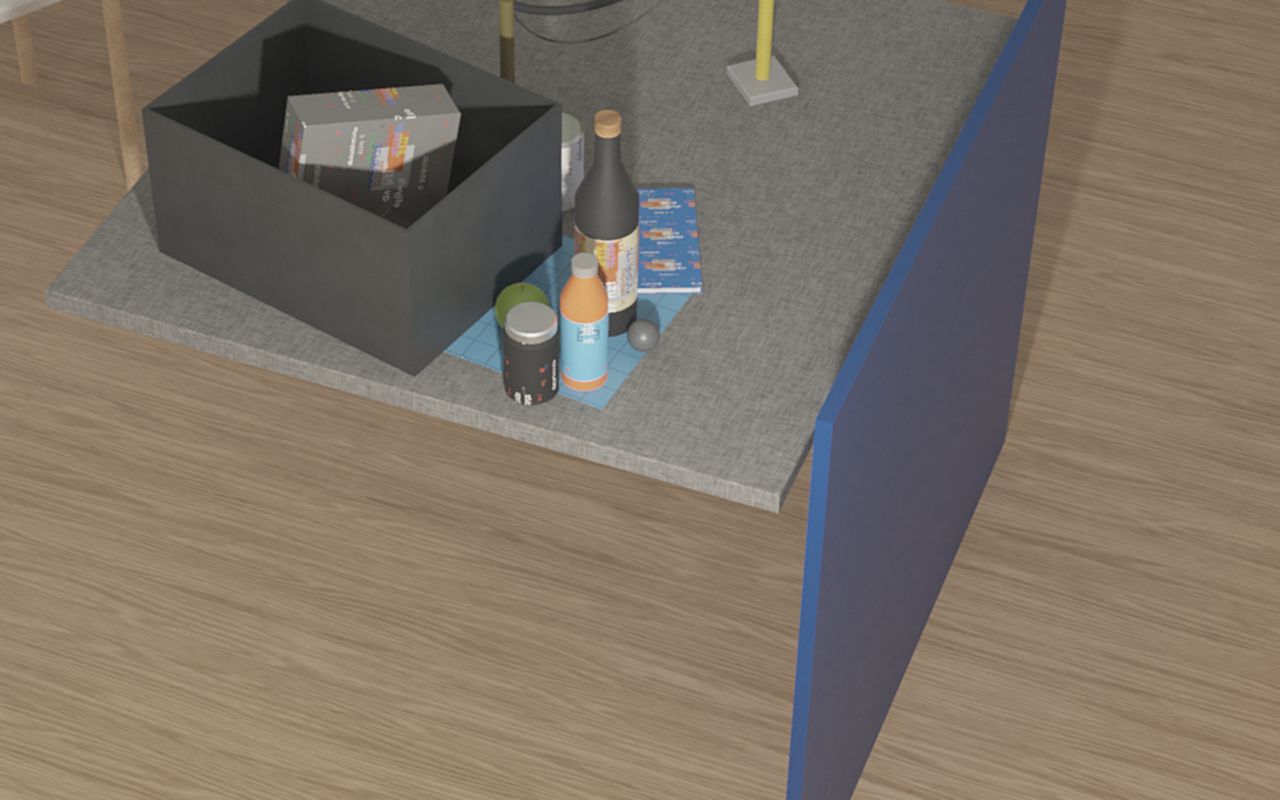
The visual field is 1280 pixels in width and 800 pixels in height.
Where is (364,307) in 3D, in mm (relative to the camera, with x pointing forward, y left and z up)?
(3384, 324, 109)

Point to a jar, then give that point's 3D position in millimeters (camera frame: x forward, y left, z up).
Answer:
(531,353), at (3309, 125, 54)

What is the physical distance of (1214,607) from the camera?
13.910ft

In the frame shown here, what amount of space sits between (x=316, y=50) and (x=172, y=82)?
61.87 inches

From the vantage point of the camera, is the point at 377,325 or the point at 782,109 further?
the point at 782,109

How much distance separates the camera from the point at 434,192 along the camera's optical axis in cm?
349.7

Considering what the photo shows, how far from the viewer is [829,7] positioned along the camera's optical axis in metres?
3.979

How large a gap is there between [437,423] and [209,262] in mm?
1030

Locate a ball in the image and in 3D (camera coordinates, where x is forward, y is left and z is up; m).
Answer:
(643, 335), at (3.416, -0.004, 0.077)

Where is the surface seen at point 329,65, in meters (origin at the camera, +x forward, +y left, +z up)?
(3.646, 0.394, 0.424)

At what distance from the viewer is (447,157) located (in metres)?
3.469

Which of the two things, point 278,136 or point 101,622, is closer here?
point 278,136

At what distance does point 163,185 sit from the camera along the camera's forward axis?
3.482 meters

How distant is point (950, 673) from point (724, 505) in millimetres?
464

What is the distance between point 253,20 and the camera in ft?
17.373

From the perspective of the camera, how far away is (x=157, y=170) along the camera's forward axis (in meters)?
3.471

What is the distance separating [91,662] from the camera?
13.534 feet

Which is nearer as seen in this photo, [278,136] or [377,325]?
[377,325]

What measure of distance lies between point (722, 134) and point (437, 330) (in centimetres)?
56.5
